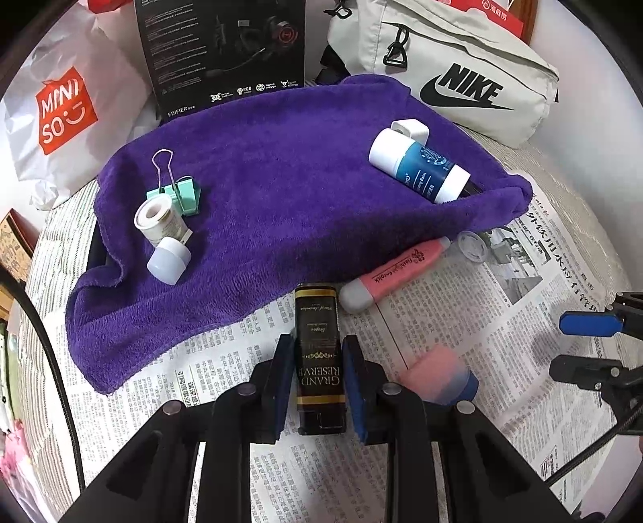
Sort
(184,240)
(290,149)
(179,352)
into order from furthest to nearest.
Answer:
(290,149)
(184,240)
(179,352)

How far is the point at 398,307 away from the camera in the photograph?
138mm

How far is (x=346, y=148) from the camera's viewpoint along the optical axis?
201mm

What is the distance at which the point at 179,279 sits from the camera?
0.14 metres

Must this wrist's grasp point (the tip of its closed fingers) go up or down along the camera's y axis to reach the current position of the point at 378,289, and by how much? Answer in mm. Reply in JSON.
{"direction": "up", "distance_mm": 30}

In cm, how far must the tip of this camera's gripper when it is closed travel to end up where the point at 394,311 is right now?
4.8

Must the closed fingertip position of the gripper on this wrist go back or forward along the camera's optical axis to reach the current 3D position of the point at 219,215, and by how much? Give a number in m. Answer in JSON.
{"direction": "forward", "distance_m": 0.030}

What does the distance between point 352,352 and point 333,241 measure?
0.05 metres

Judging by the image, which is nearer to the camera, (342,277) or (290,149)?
(342,277)

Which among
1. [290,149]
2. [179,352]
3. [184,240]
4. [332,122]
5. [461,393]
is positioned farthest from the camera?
[332,122]

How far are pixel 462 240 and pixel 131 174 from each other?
0.29 m

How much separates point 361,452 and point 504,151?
40.4cm

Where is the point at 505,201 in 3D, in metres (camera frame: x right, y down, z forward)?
(0.145, -0.060, 0.143)

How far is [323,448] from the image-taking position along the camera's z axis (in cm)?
10.1

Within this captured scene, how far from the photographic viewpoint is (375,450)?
9.9 cm

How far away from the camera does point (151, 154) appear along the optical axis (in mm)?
182

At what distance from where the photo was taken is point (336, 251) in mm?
116

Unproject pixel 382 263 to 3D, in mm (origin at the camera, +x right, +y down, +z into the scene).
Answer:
(37, -9, 138)

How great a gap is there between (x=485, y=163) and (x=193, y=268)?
0.25 m

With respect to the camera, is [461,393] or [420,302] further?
[420,302]

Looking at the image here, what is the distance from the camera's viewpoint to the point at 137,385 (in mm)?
109

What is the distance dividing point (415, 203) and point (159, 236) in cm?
18.0

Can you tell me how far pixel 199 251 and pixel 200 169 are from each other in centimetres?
9.4

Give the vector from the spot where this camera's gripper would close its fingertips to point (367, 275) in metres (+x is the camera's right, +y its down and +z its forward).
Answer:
(0.027, -0.037, 0.001)

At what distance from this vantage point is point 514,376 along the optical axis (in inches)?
4.45

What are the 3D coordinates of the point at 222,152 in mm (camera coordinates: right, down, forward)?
(-90, -120, 198)

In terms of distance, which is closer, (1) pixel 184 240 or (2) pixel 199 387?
(2) pixel 199 387
